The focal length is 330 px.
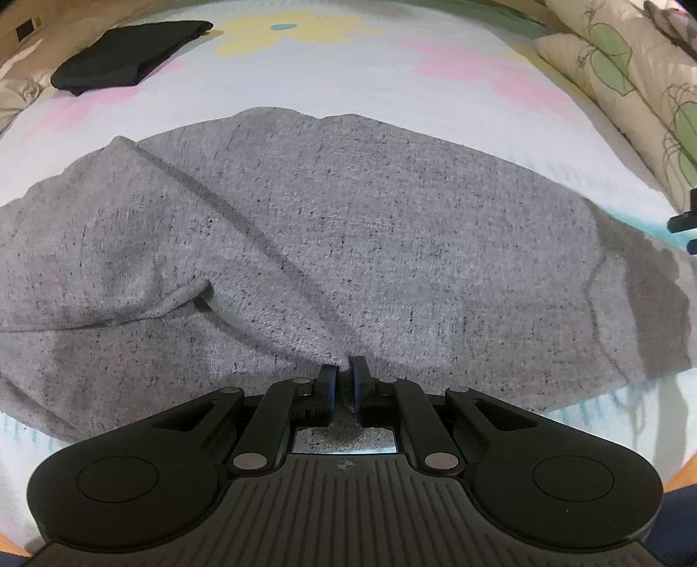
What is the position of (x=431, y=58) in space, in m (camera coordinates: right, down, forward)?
(0.133, -0.330, 0.352)

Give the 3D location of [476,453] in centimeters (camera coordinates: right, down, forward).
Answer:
(3.4, 3.9, 6.4)

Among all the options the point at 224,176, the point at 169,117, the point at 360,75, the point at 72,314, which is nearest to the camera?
the point at 72,314

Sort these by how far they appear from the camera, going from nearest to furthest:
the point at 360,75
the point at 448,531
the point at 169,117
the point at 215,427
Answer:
the point at 448,531 → the point at 215,427 → the point at 169,117 → the point at 360,75

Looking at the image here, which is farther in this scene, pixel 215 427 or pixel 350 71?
pixel 350 71

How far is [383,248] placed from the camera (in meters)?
0.167

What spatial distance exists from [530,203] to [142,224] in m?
0.246

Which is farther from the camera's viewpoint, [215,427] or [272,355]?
[272,355]

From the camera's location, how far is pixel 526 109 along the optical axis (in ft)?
1.013

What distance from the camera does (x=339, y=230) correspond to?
0.170 meters

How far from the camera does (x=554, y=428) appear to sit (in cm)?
6.2

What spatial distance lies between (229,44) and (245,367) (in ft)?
1.499

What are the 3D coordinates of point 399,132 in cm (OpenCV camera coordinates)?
(4.3, -10.9, 19.9)

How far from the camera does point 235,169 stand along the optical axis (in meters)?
0.185

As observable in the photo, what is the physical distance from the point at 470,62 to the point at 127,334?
0.540 metres

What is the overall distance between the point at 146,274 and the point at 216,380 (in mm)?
66

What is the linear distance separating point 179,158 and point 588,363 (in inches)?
11.71

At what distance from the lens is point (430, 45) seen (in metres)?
0.386

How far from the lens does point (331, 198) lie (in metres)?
0.177

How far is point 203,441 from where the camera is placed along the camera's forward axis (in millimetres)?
63

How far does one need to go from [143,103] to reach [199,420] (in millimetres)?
350

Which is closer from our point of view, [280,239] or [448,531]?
[448,531]

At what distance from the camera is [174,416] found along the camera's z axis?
7.5 centimetres
